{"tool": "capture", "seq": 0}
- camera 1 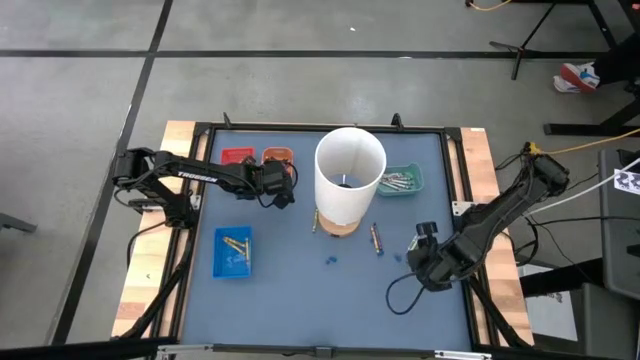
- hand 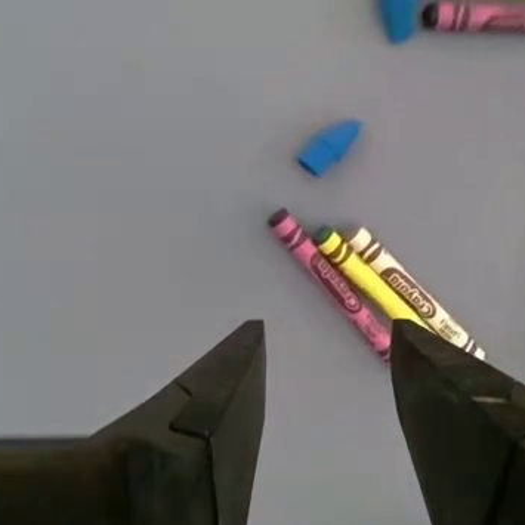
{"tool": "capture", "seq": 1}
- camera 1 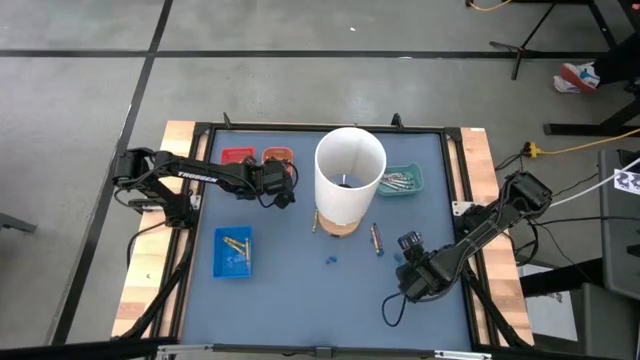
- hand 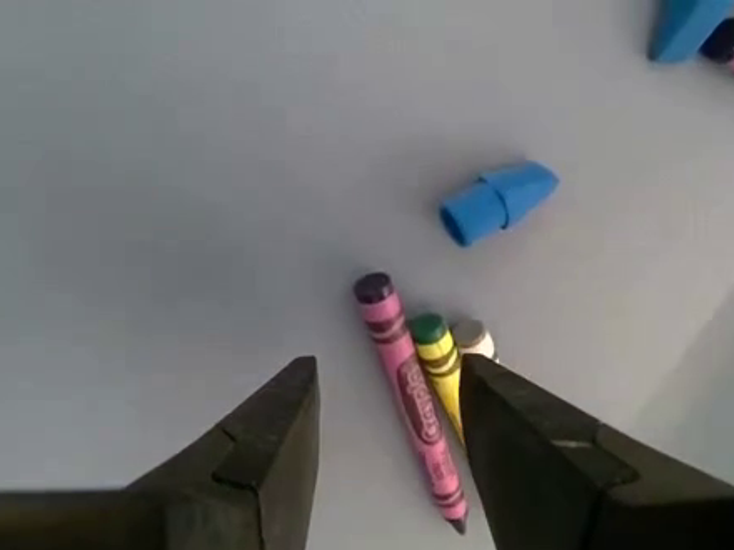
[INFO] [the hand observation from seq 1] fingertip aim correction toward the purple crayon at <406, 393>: 0.6 centimeters right and 1.1 centimeters down
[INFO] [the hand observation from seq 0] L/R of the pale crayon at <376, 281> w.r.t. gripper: right
